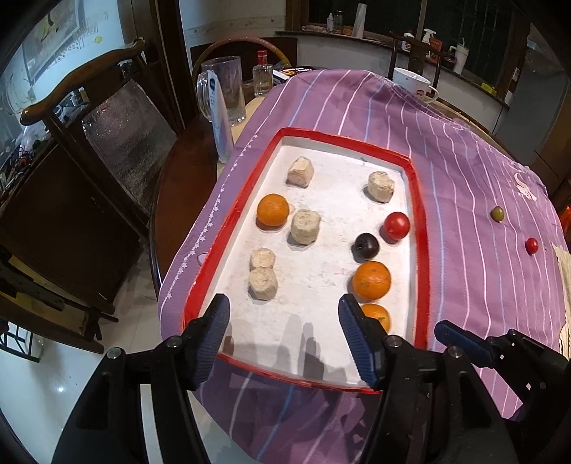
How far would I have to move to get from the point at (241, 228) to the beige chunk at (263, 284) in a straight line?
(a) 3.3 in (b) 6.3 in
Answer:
(a)
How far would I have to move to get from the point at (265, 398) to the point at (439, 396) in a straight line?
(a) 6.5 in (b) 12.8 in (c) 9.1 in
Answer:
(a)
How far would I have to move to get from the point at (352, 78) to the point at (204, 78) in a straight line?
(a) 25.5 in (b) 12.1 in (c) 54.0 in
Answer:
(b)
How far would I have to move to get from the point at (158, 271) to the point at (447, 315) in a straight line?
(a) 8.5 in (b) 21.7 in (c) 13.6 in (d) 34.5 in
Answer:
(c)
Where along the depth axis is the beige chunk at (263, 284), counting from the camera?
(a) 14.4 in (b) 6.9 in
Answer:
(b)
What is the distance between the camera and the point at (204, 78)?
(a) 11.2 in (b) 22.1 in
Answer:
(a)
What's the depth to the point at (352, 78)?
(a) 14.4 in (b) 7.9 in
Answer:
(a)
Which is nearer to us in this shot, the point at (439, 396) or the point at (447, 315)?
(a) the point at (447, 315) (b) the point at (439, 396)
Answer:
(b)
